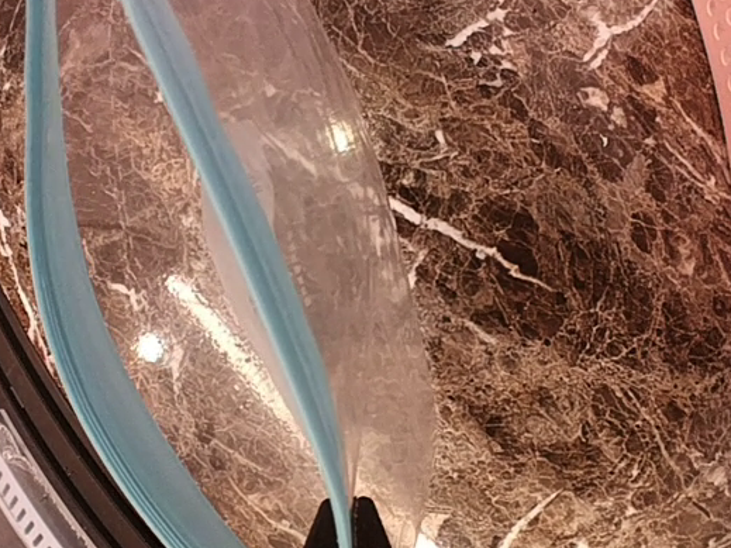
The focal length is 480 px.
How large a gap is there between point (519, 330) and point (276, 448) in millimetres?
130

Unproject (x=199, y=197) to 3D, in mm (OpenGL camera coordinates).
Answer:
(-88, 40, -243)

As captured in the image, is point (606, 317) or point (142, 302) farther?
point (142, 302)

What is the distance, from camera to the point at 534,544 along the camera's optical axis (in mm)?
201

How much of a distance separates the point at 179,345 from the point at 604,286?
21.3 centimetres

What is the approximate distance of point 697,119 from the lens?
7.89 inches

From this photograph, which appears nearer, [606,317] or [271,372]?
[606,317]

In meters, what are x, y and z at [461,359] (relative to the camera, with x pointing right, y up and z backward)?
(0.044, -0.039, -0.215)

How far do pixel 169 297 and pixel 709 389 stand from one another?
281mm

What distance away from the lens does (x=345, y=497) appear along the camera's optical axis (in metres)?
0.081

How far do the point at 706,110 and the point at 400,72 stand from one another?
16.4 centimetres

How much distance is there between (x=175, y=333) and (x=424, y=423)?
0.135 m

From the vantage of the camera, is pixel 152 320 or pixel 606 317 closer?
pixel 606 317

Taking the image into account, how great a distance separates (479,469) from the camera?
0.209m

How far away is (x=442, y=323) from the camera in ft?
0.713

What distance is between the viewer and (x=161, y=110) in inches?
9.90

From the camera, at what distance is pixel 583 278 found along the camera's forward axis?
0.680 ft

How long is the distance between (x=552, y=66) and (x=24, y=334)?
0.351 meters

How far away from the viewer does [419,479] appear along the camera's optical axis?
0.213 metres

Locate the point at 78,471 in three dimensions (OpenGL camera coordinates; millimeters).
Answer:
(-178, -123, -246)

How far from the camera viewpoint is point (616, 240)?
0.205 meters
